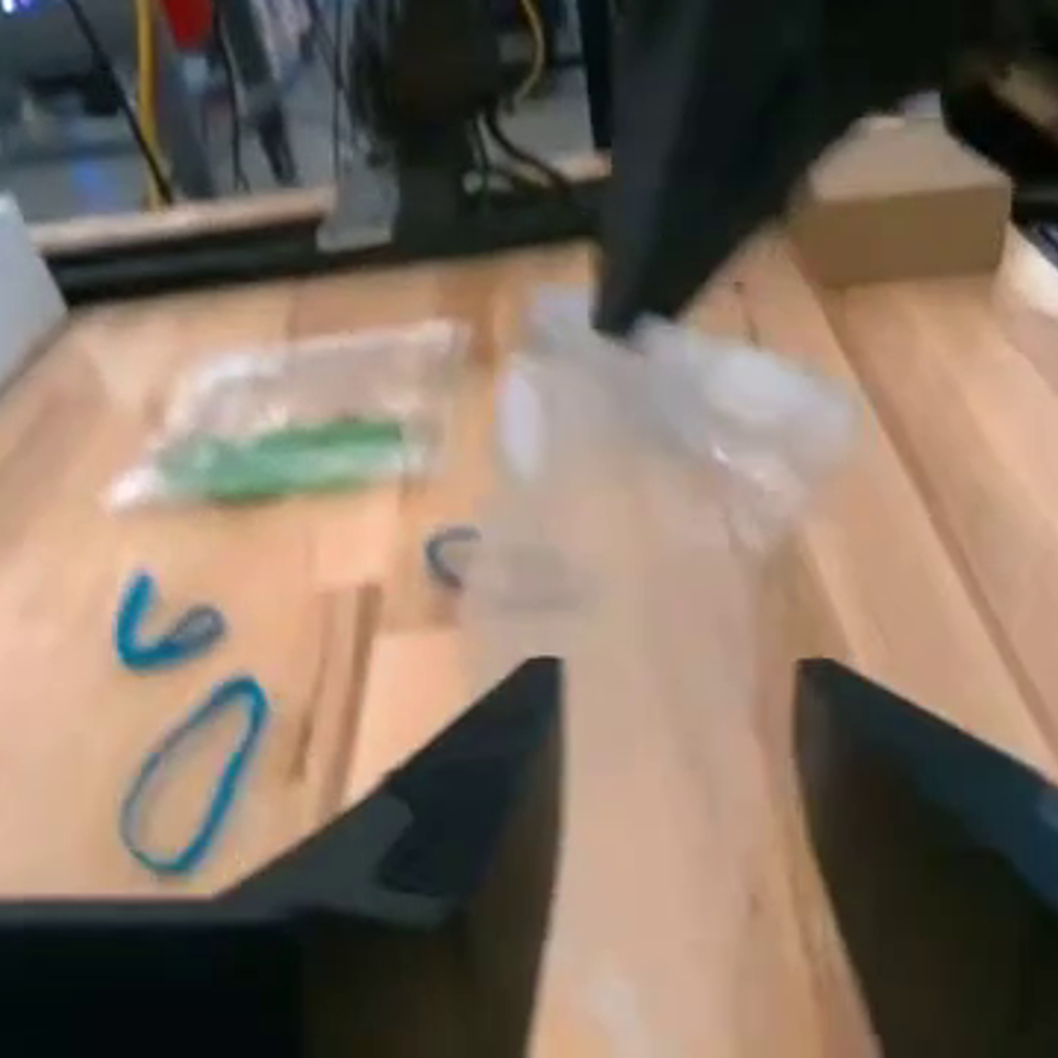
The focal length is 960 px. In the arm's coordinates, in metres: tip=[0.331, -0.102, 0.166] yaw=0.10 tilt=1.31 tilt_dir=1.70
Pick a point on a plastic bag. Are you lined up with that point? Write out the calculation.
Plastic bag: pixel (310, 415)
Where the gripper would land if lowered vertically: below the picture
Offset right in the picture ≈ -0.175 m
Offset up in the picture ≈ 0.367 m
Picture right, in the arm's axes = (cos(yaw), sin(yaw)) = (cos(0.10), sin(0.10)) = (0.995, 0.100)
Picture up, in the arm's axes = (-sin(yaw), cos(yaw)) = (-0.100, 0.995)
Move = offset right × picture right + offset up × picture up = -0.175 × (0.995, 0.100) + 0.367 × (-0.100, 0.995) = (-0.211, 0.348) m
Target = tip + move = (0.331, -0.102) + (-0.211, 0.348) = (0.120, 0.246) m
Length of the move = √((-0.211)² + 0.348²) = 0.407 m
Lined up (within 0.02 m)? 0.407 ≥ 0.02, so no
